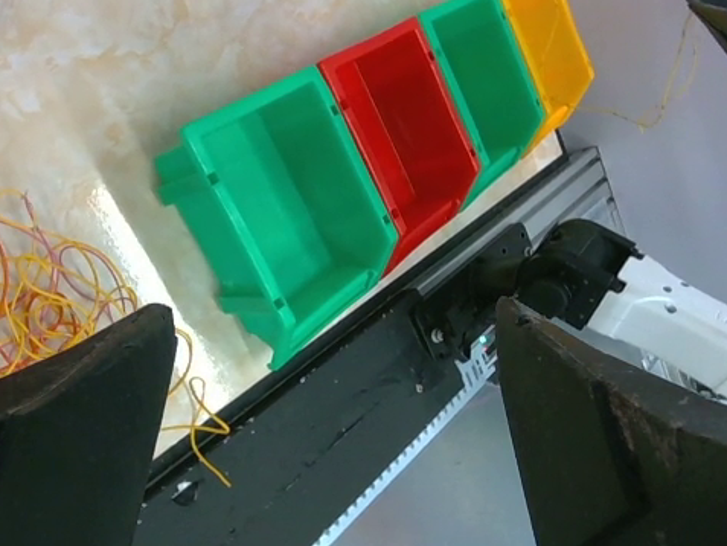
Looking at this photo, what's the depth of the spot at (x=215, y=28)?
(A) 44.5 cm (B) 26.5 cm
A

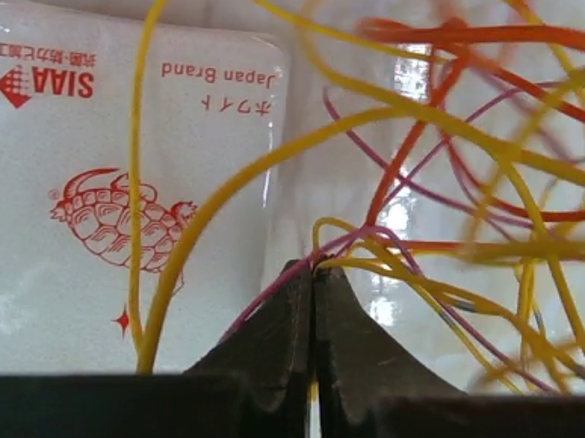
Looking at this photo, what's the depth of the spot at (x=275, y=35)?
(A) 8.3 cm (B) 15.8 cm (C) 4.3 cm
B

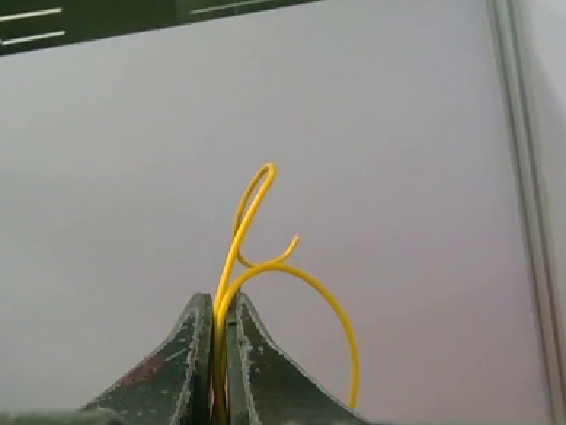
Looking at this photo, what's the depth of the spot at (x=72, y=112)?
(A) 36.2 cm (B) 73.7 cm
B

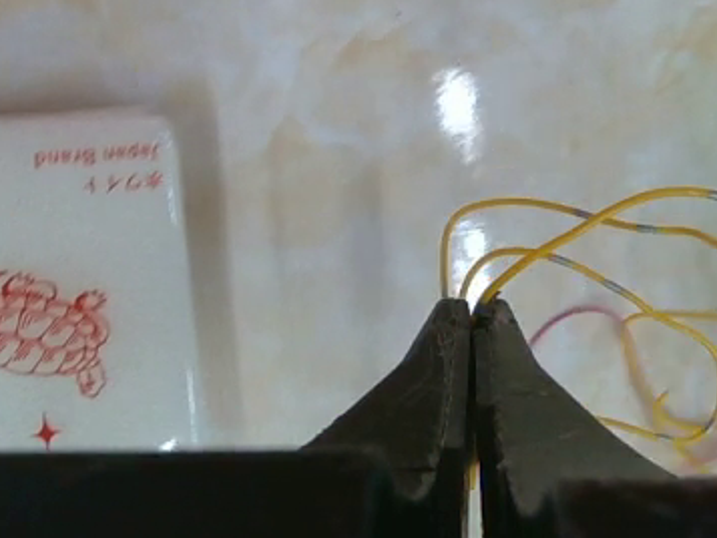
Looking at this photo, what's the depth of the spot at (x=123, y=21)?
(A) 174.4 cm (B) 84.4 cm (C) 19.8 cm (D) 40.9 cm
C

